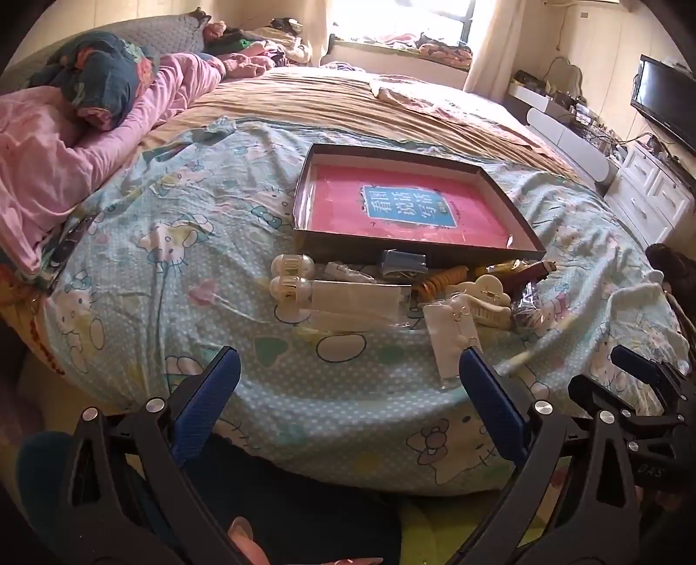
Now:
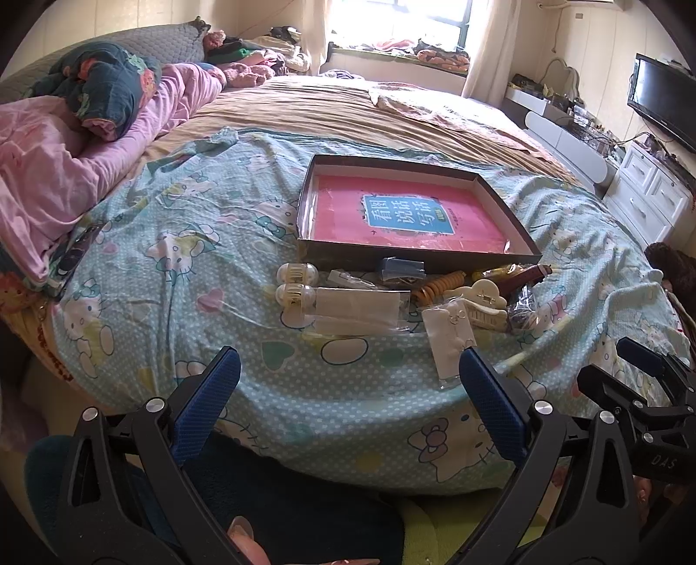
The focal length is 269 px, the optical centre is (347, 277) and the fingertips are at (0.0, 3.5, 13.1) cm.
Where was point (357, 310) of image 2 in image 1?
[355, 305]
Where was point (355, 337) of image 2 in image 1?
[353, 333]
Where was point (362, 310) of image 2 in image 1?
[360, 304]
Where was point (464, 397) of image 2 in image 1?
[466, 398]
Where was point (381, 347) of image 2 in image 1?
[380, 343]
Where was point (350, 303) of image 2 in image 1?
[348, 297]
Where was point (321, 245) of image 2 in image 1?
[319, 236]
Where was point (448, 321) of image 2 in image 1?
[451, 318]
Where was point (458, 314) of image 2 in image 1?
[461, 310]
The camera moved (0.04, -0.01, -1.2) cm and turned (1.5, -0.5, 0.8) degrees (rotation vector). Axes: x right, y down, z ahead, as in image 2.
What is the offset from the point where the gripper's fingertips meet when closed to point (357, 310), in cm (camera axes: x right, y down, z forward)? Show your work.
In image 1: (355, 305)
Lens distortion: small
Corrected for the turn = (355, 305) rotated by (-1.5, 0.5, -0.8) degrees = (358, 312)
Shift in y = 312 − 310 = 2 px, too small to triangulate
Estimated depth ≈ 22.2 cm
Right of the camera = (x − centre x) × depth / focal length = (357 − 347) × 22.2 / 269 = 0.8 cm
Down from the camera = (y − centre y) × depth / focal length = (310 − 277) × 22.2 / 269 = 2.7 cm
Offset = (right, down, depth) − fingertips = (0.8, 2.7, 22.2) − (0.0, 3.5, 13.1) = (0.8, -0.8, 9.1) cm
Between the fingers? no
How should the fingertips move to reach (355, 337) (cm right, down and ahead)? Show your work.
In image 1: (353, 333)
Lens distortion: small
Corrected for the turn = (353, 333) rotated by (-1.5, 0.5, -0.8) degrees = (356, 340)
Shift in y = 340 − 337 = 3 px, too small to triangulate
Estimated depth ≈ 22.2 cm
Right of the camera ≈ 0.7 cm
Down from the camera ≈ 5.1 cm
Offset = (right, down, depth) − fingertips = (0.7, 5.1, 22.2) − (0.0, 3.5, 13.1) = (0.7, 1.6, 9.1) cm
Between the fingers? no
